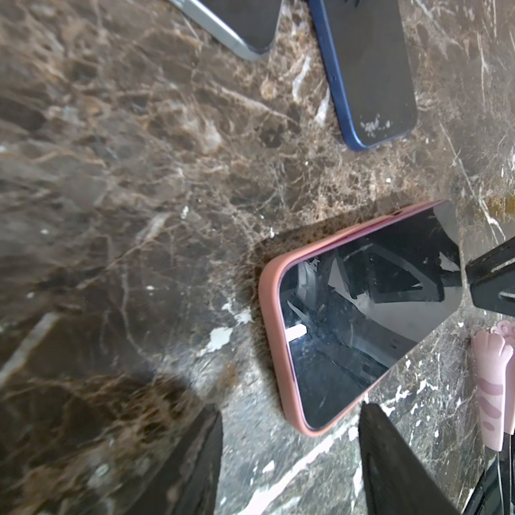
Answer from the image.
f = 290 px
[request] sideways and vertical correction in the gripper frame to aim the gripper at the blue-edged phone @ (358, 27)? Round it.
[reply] Shift 0.04 m right and 0.12 m up.
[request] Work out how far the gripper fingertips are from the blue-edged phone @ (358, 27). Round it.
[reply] Around 0.17 m, I'd say.
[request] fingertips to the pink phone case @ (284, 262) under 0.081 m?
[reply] Yep
